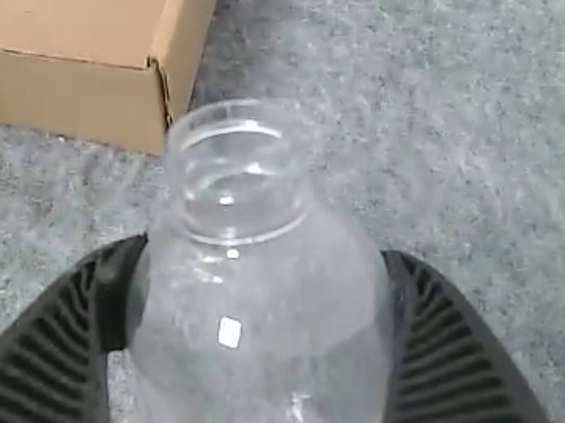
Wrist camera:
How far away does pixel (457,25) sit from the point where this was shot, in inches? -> 10.6
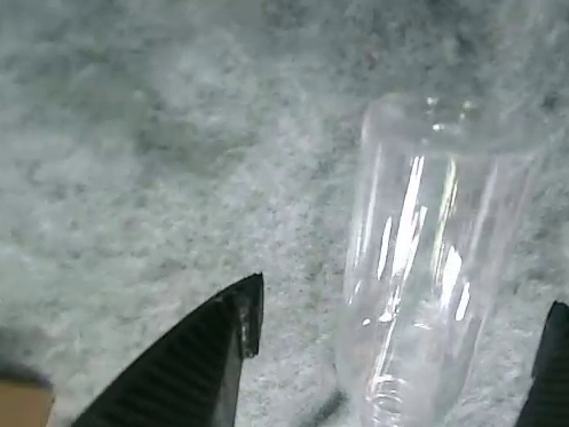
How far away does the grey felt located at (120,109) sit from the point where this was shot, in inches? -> 5.3
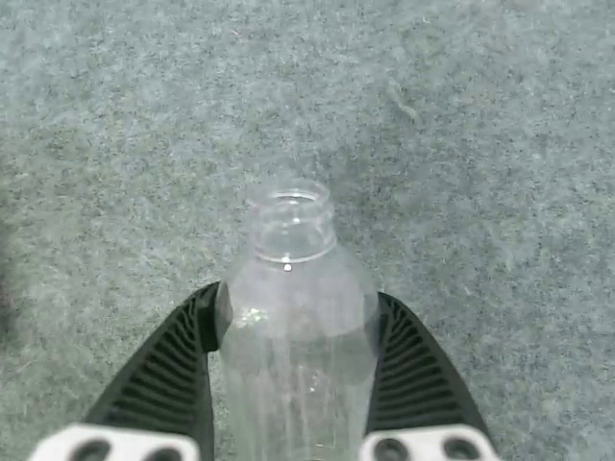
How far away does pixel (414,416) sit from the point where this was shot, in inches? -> 3.4
